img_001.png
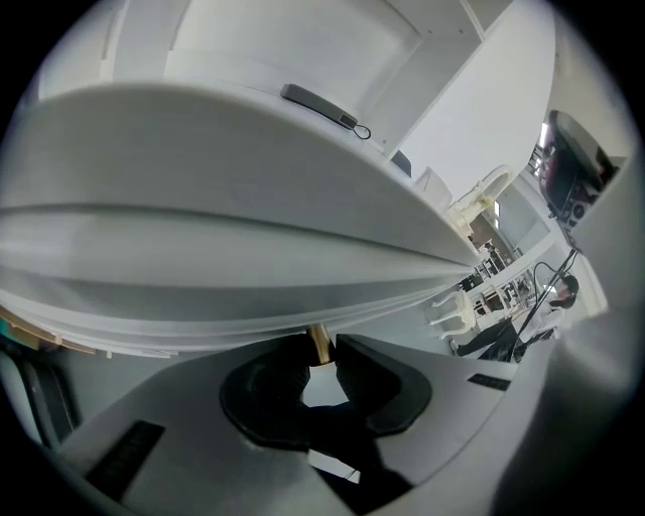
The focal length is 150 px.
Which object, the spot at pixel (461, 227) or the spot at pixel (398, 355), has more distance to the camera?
spot at pixel (461, 227)

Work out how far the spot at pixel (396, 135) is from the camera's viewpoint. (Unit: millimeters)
351

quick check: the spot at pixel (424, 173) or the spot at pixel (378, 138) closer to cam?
spot at pixel (378, 138)

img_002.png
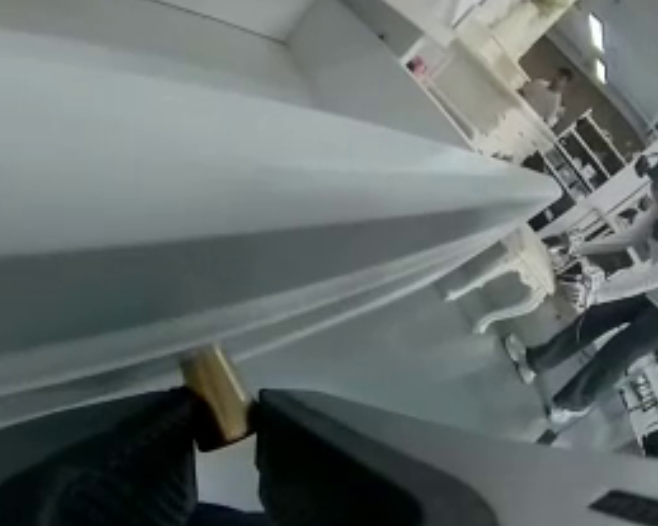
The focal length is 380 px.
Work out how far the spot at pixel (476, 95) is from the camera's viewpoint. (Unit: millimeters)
1292

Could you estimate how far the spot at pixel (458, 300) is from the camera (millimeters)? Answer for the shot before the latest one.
1156

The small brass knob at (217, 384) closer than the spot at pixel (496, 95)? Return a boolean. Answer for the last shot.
true

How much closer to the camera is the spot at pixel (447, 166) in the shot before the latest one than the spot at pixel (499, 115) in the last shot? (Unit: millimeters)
537

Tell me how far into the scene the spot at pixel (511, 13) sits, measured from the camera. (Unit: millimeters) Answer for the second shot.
1393

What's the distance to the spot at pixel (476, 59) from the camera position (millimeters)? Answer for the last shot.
1270

